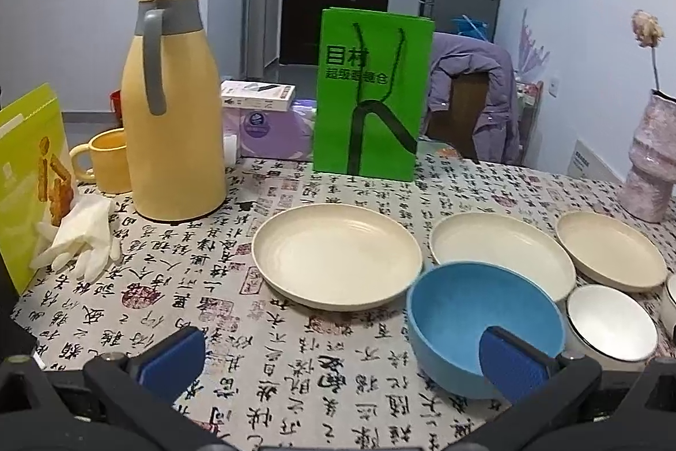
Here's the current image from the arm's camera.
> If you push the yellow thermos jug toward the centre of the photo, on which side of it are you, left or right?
left
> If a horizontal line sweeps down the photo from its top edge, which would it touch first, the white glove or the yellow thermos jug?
the yellow thermos jug
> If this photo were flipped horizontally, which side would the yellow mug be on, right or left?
right
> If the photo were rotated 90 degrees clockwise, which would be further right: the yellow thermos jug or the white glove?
the yellow thermos jug
